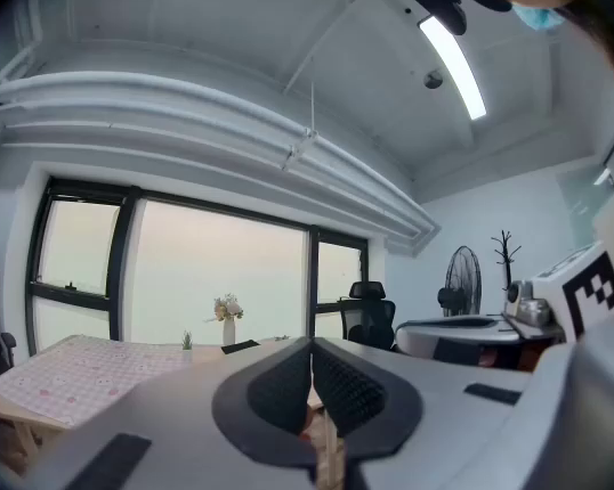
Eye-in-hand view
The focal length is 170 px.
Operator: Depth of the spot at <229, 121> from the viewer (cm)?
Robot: 87.8 cm
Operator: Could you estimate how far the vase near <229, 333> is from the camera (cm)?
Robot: 88.3 cm
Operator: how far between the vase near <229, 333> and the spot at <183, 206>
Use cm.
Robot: 109.7 cm
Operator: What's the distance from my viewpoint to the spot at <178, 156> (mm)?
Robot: 994 mm
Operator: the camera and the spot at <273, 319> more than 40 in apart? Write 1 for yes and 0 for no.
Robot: 1
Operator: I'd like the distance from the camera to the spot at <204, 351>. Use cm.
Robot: 78.5 cm
